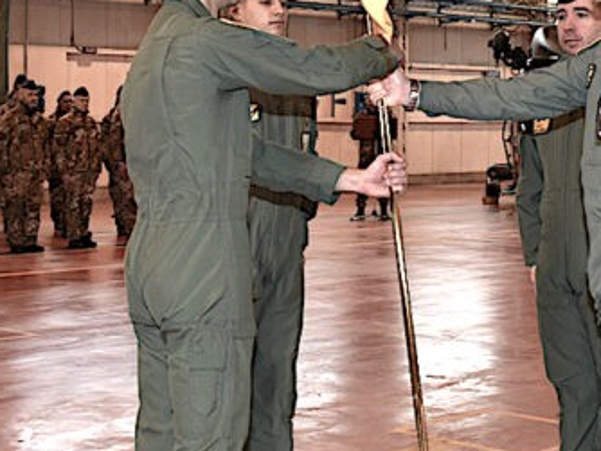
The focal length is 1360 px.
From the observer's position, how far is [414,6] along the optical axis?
28.9 meters

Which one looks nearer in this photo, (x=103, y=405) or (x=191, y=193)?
(x=191, y=193)

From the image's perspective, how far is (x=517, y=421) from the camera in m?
6.29

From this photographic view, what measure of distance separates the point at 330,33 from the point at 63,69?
22.0ft

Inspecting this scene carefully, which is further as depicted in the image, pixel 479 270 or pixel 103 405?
pixel 479 270

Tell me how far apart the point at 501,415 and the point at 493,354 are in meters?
1.74

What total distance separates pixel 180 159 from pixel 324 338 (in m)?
5.46

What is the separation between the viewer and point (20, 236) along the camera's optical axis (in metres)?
15.0

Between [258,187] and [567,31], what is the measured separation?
1.21 m

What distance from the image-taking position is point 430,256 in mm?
14132

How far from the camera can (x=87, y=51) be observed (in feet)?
76.8

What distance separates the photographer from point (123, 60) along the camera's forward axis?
2388cm

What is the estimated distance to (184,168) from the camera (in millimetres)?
3386

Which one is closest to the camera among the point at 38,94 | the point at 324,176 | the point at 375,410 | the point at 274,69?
the point at 274,69

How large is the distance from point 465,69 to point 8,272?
19.1 m

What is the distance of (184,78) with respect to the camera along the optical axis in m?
3.37

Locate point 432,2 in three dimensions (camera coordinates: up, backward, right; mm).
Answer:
(4824, -29291, 2856)

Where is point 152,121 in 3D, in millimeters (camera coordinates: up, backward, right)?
(259, -3416, -366)

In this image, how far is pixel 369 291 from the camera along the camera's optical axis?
36.8ft

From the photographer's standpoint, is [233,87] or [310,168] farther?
[310,168]

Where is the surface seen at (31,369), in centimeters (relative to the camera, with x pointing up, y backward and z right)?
(-80, -778, -150)

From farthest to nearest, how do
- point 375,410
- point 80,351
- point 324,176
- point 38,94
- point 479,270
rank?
point 38,94 > point 479,270 > point 80,351 > point 375,410 > point 324,176

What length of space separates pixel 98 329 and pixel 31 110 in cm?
671
